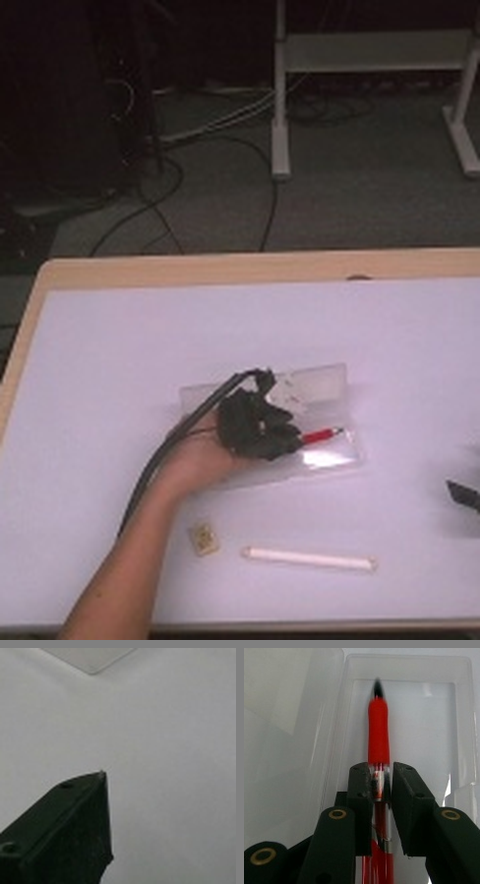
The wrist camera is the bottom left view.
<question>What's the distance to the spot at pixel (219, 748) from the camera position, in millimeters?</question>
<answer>146 millimeters</answer>
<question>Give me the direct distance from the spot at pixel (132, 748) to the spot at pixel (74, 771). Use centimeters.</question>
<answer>2.3 centimeters</answer>
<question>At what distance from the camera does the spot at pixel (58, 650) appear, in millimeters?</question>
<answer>196 millimeters</answer>
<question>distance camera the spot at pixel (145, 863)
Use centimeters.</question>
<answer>12.3 centimeters</answer>
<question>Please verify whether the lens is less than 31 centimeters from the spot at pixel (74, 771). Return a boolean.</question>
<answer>true</answer>
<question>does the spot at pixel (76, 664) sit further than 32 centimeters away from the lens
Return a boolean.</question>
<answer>false</answer>
